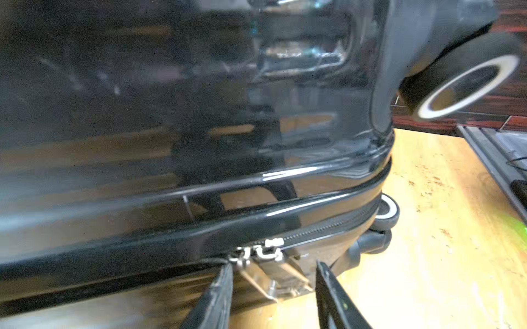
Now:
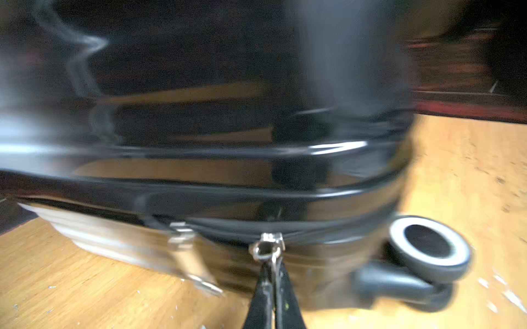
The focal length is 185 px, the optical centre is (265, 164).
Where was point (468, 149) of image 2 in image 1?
hidden
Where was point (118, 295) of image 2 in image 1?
out of view
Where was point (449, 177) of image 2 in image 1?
hidden
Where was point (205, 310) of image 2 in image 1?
out of view
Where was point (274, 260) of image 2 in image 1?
moved
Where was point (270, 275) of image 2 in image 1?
on the gripper
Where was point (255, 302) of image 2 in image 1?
on the gripper
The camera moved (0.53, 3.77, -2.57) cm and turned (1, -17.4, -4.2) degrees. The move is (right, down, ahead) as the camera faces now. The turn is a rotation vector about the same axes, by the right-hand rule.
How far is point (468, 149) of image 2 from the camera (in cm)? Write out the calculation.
Match in image 1: hidden, so can't triangulate
Depth ≈ 29.7 cm
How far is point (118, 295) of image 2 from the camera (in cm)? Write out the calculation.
Match in image 1: out of view, so can't triangulate
Depth ≈ 18.9 cm
